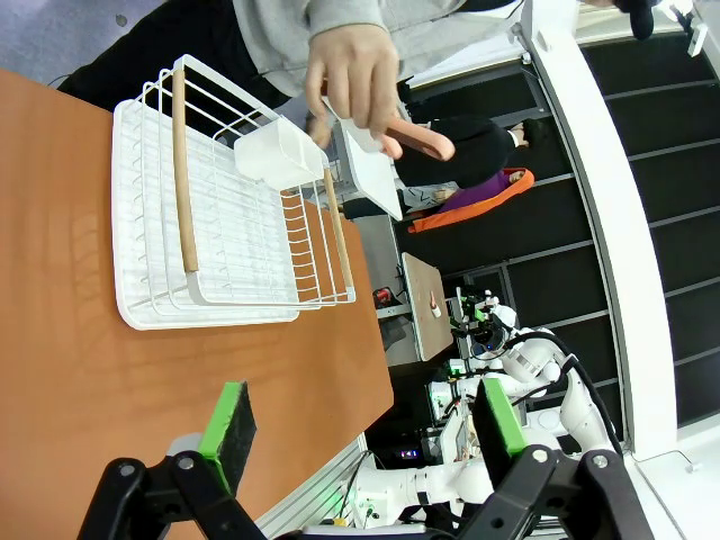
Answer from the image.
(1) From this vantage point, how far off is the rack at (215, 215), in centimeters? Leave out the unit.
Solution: 62.7
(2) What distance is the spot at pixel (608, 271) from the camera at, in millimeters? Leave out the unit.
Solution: 4089
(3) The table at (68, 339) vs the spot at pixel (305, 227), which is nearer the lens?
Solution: table at (68, 339)
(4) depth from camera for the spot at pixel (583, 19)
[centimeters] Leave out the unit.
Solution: 378.5
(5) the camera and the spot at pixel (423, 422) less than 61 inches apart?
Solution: No
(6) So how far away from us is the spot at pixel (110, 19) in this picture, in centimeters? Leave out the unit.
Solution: 136.5
